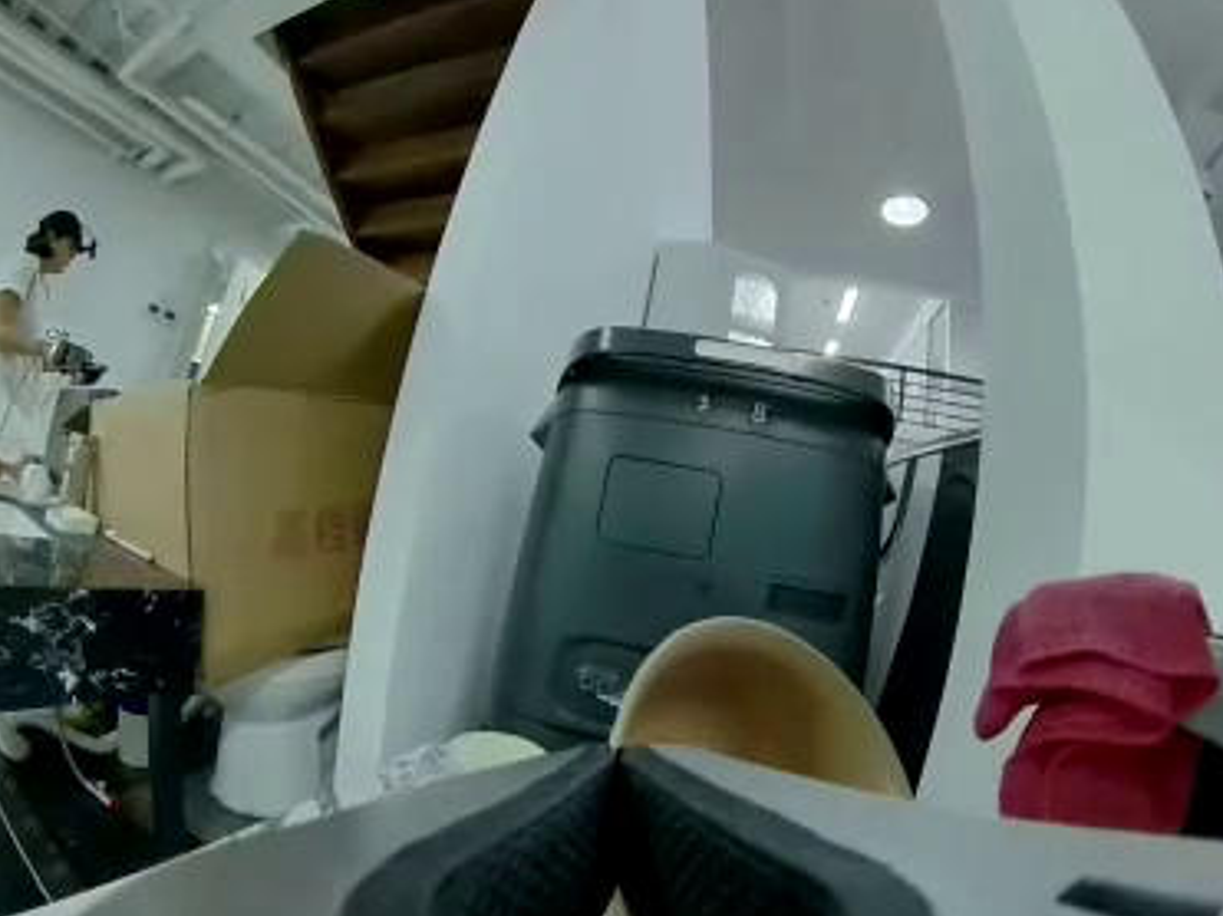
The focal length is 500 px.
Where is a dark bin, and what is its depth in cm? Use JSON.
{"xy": [693, 489], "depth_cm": 67.0}
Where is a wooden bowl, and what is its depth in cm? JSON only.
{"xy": [773, 693], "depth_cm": 14.5}
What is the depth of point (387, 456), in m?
0.778
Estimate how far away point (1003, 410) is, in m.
0.505
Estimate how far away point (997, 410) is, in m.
0.523
